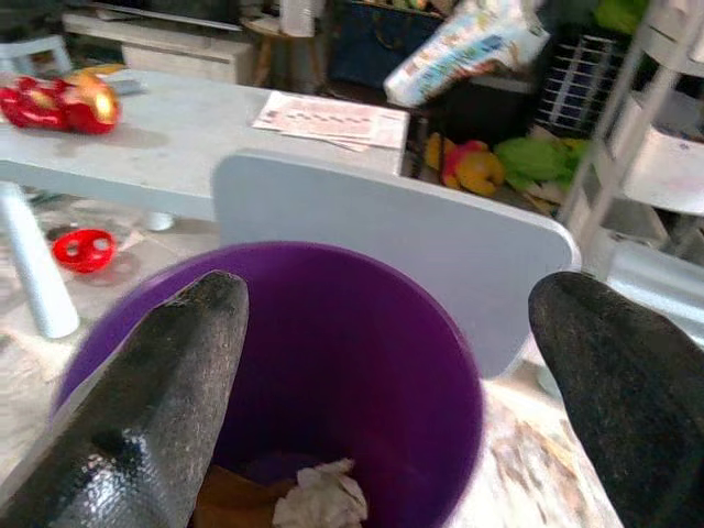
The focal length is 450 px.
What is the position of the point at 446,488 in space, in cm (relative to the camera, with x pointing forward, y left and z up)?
(29.9, -6.3, -15.3)

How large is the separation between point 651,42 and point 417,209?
3.432 ft

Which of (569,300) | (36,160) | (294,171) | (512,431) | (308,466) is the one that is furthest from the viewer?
(512,431)

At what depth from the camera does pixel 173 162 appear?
77.0 cm

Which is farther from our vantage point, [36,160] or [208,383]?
[36,160]

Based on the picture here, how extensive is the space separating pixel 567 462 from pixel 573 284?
1000mm

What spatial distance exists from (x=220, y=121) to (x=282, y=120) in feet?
0.412

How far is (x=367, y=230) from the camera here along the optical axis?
44.3cm

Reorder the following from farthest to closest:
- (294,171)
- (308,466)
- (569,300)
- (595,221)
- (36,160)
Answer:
1. (595,221)
2. (36,160)
3. (308,466)
4. (294,171)
5. (569,300)

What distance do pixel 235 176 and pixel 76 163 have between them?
0.443m

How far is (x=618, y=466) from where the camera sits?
72 millimetres

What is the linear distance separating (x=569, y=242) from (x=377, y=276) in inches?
6.87

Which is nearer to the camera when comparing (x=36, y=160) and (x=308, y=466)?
(x=308, y=466)

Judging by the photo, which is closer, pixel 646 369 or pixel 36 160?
pixel 646 369

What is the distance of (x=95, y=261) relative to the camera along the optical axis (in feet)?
3.793

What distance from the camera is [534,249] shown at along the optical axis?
0.409 meters

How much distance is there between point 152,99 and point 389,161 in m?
0.543

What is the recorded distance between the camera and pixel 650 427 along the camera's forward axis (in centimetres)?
6.4

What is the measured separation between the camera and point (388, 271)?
0.387m

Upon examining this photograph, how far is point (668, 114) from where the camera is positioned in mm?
1156

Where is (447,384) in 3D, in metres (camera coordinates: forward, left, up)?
(0.345, -0.073, -0.096)

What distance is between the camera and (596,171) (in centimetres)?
122.2

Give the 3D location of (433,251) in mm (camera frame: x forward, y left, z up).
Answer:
(434, -79, 8)
